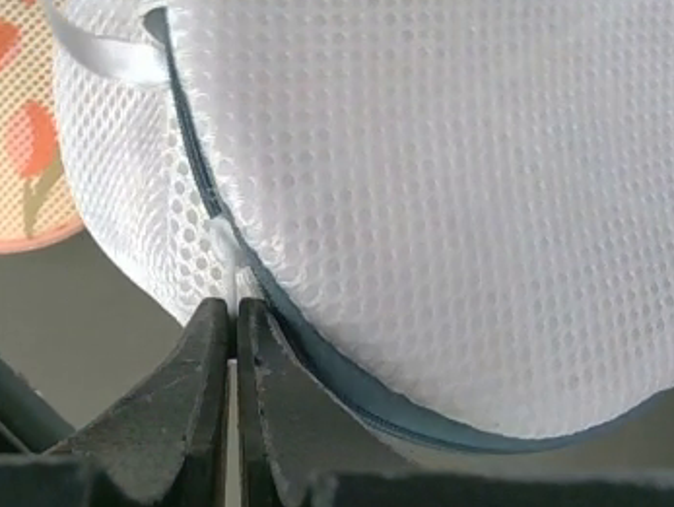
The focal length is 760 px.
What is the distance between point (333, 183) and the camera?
0.140 meters

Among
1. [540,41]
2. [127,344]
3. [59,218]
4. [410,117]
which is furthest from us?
[127,344]

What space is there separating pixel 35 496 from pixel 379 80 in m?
0.127

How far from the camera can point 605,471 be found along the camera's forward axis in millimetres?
291

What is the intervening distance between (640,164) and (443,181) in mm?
61

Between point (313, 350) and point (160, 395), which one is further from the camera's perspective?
point (313, 350)

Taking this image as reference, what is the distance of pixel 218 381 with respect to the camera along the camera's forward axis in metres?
0.100

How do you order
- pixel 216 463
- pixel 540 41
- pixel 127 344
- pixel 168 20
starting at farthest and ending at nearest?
pixel 127 344 > pixel 540 41 > pixel 168 20 > pixel 216 463

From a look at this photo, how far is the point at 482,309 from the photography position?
156 millimetres

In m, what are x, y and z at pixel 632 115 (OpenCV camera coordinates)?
(0.070, -0.033, 0.188)

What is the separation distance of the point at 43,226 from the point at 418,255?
202mm

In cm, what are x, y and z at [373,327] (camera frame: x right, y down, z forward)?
(0.6, 1.3, 14.2)

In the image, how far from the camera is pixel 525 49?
17.1 cm

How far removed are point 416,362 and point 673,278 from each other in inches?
3.11

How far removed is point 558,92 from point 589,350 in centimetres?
5.7

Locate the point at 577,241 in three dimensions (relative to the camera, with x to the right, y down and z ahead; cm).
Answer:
(5.2, -0.3, 17.4)

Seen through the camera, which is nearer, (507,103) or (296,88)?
(296,88)

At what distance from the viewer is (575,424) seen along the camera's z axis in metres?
0.171

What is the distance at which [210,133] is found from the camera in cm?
12.9

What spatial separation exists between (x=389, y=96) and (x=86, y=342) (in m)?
0.239

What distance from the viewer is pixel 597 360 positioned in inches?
6.82

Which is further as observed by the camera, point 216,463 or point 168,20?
point 168,20

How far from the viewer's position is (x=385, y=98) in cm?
14.9
